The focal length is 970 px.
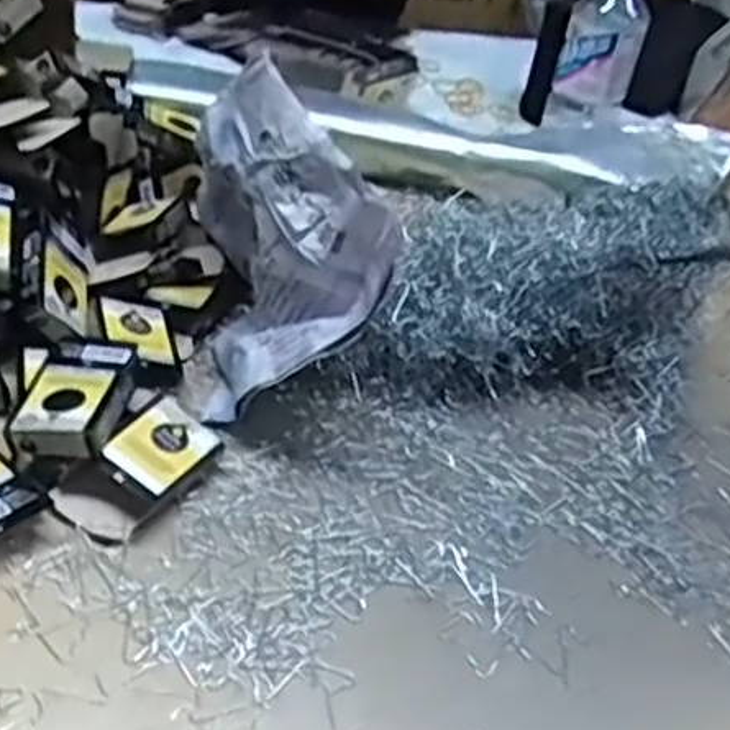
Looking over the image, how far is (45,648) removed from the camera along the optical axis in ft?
1.551

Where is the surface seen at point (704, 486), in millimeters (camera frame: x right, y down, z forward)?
(222, 81, 656)

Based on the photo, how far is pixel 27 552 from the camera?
52.3cm

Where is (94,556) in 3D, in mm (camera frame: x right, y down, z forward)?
(-150, 107, 525)

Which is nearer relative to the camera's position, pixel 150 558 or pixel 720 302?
pixel 150 558

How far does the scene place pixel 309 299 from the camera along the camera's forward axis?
0.637m

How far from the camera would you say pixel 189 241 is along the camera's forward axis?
2.494 feet

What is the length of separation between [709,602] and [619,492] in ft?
0.299

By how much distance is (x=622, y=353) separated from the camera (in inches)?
27.81

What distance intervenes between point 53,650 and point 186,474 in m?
0.136

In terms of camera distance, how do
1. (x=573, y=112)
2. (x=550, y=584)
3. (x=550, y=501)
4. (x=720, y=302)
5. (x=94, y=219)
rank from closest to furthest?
(x=550, y=584) < (x=550, y=501) < (x=94, y=219) < (x=720, y=302) < (x=573, y=112)

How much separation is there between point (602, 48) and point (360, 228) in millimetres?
500

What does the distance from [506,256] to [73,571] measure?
0.351m

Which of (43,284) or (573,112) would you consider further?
(573,112)

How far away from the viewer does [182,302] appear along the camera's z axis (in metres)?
0.706

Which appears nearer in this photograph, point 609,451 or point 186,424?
point 186,424

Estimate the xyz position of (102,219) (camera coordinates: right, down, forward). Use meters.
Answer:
(-0.205, -0.113, 0.754)

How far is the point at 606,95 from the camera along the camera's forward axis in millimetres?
1015

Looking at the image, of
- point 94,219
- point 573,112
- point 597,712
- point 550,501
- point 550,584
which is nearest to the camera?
point 597,712

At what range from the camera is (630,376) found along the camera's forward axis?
70.6cm

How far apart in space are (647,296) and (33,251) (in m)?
0.426

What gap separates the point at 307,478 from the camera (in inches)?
23.63

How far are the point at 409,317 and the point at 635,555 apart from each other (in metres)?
0.210
